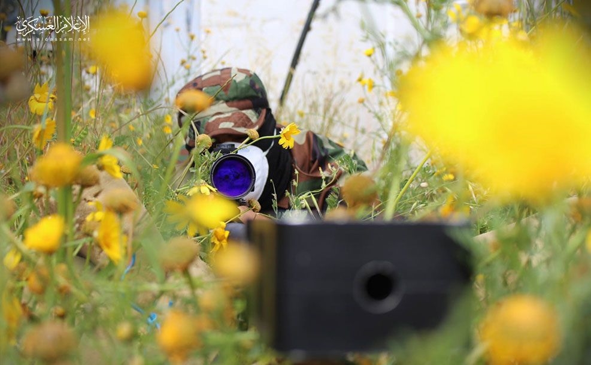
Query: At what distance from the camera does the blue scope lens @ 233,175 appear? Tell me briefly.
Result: Looks like 1283 mm.
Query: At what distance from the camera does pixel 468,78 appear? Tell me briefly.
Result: Looks like 662 mm.
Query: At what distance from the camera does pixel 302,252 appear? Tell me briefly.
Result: Looks like 684 mm.
